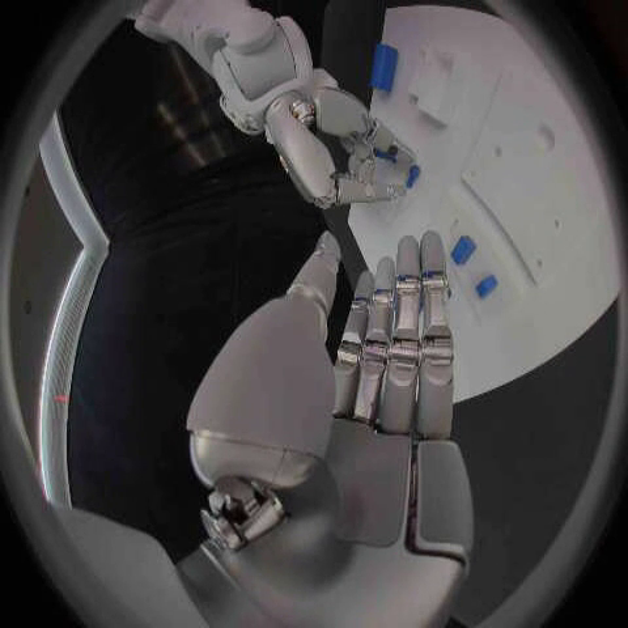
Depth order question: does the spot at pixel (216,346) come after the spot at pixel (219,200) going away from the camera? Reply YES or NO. NO
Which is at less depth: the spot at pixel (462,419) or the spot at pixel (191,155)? The spot at pixel (462,419)
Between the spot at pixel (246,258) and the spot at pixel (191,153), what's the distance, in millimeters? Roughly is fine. 822 millimetres
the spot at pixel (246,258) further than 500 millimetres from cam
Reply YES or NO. YES
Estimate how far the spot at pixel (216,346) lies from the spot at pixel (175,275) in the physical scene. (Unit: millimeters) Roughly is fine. 486 millimetres
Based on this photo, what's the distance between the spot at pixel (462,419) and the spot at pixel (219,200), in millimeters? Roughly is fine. 1415 millimetres
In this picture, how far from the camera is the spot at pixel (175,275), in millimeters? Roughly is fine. 771 millimetres
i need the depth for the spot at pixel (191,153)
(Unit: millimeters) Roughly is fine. 819 millimetres
